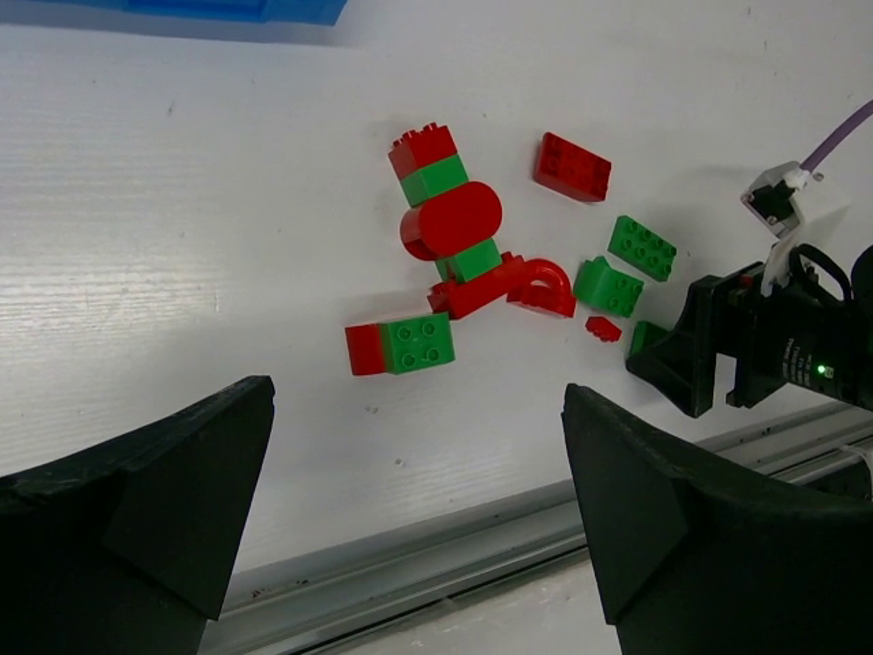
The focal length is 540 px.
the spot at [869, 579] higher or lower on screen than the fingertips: lower
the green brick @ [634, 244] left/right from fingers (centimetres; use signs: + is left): -16.6
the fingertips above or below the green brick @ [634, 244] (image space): below
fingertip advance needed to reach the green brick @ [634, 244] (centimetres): 25.3
